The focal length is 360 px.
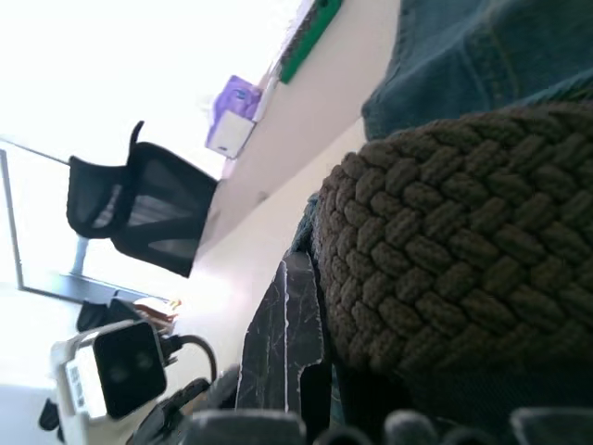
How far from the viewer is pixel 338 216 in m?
0.069

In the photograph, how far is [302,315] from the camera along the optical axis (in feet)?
0.216

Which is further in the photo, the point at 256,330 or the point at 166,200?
the point at 166,200

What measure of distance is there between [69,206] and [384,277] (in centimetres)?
115.2

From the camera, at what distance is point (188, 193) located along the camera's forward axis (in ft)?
3.310

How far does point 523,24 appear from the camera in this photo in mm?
128

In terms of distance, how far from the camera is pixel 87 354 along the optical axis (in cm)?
16.8

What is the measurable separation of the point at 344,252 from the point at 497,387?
3.5 centimetres

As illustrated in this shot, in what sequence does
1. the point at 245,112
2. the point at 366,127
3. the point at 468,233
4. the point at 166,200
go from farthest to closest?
1. the point at 166,200
2. the point at 245,112
3. the point at 366,127
4. the point at 468,233

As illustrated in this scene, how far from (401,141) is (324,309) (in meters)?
0.034

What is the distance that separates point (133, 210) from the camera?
108.9 cm

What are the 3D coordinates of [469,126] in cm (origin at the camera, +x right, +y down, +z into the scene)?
(2.9, -1.6, 6.1)

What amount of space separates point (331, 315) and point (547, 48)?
12.1cm

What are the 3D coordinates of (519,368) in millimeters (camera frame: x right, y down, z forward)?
(37, 25, 61)

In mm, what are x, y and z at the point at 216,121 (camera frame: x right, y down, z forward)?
(-147, -180, 659)

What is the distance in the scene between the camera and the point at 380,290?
6.1 centimetres

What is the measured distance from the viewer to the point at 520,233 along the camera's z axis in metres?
0.056

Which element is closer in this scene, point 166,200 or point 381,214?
point 381,214

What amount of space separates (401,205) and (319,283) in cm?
2.3

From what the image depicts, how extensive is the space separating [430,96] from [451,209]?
13.6 centimetres

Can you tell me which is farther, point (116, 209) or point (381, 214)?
point (116, 209)

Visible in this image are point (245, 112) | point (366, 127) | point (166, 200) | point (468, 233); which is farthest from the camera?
point (166, 200)

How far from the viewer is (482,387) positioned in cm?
6.2
